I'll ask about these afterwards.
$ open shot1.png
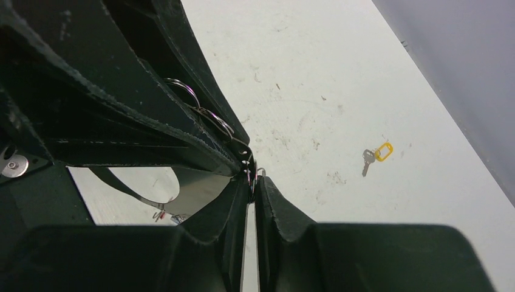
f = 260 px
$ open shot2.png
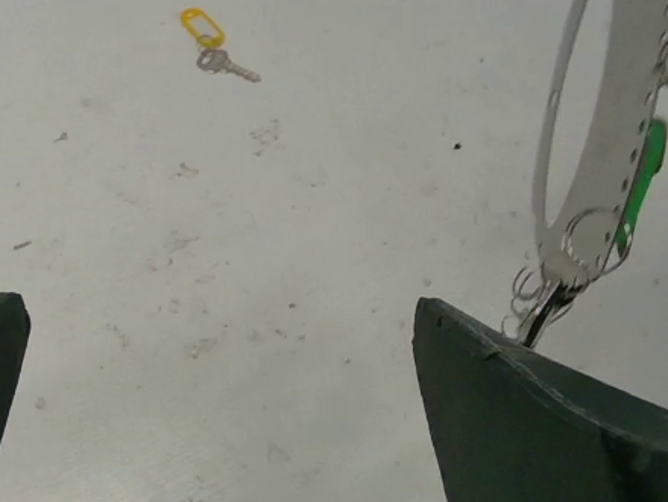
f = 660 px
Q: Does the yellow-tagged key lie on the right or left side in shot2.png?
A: Left
